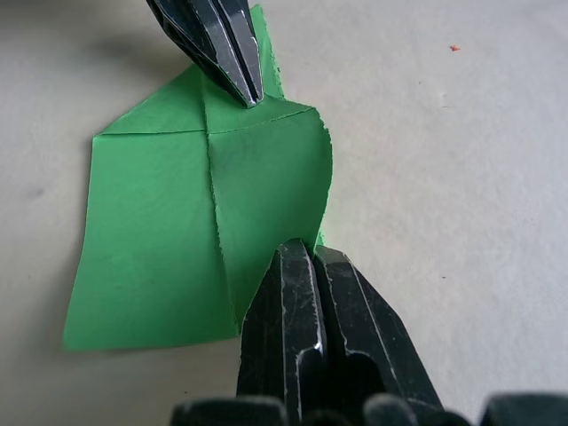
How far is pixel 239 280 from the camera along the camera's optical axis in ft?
0.346

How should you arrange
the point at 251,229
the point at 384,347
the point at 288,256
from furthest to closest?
1. the point at 251,229
2. the point at 288,256
3. the point at 384,347

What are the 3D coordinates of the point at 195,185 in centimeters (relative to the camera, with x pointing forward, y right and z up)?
(12.2, -3.1, 0.9)

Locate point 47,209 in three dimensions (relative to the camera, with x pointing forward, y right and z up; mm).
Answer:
(118, -81, 0)

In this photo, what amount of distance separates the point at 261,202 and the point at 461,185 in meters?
0.072

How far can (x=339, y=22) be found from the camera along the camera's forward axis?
0.166 meters

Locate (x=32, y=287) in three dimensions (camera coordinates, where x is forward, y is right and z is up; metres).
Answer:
(0.106, -0.077, -0.024)

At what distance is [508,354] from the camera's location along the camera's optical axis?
0.098m

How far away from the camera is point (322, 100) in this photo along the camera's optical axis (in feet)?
0.466

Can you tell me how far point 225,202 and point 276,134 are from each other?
0.109 ft

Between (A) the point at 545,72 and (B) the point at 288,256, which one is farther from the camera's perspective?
(A) the point at 545,72

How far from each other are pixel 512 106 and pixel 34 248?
186 mm

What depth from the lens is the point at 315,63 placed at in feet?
0.500

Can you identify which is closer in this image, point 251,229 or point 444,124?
point 251,229

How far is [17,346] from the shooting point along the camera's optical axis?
0.098m

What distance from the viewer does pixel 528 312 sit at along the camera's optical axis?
10.4 cm

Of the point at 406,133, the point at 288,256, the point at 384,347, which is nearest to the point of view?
the point at 384,347

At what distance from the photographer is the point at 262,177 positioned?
0.122m

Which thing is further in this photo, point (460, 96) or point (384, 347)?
point (460, 96)

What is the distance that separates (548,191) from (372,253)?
0.071 m

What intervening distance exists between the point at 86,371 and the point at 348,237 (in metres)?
0.085

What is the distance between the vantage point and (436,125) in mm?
137

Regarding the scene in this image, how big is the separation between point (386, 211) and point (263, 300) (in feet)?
0.217
